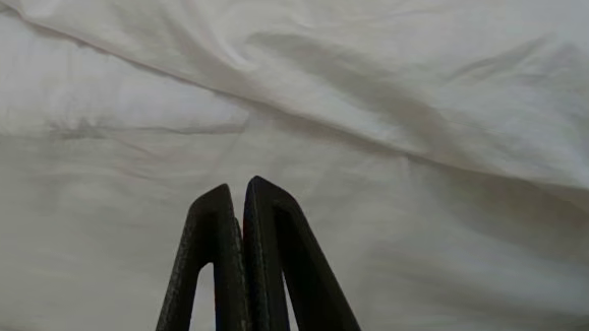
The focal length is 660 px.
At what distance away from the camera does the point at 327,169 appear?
0.525 m

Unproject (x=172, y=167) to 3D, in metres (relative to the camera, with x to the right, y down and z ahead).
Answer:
(-0.095, 0.001, 0.509)

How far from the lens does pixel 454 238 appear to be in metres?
0.557

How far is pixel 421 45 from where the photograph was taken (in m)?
0.485

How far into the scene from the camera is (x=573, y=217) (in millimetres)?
564

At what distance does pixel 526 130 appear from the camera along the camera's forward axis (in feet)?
1.611

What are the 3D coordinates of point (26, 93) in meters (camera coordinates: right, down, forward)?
(-0.201, -0.055, 0.484)

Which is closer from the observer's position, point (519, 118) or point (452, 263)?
point (519, 118)

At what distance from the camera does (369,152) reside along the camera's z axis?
20.53 inches

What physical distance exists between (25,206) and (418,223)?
1.026 ft

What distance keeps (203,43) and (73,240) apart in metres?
0.190

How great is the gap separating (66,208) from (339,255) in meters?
0.225

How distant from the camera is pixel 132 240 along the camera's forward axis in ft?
1.739

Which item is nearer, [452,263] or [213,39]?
[213,39]

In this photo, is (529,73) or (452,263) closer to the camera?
(529,73)

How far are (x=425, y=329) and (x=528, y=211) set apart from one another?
0.134 metres

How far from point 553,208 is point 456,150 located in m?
0.116

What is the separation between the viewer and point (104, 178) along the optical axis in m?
0.506

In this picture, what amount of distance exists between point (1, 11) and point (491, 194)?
1.368ft

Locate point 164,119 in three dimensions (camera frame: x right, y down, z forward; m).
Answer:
(-0.098, -0.035, 0.497)

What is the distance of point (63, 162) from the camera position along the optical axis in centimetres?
49.6
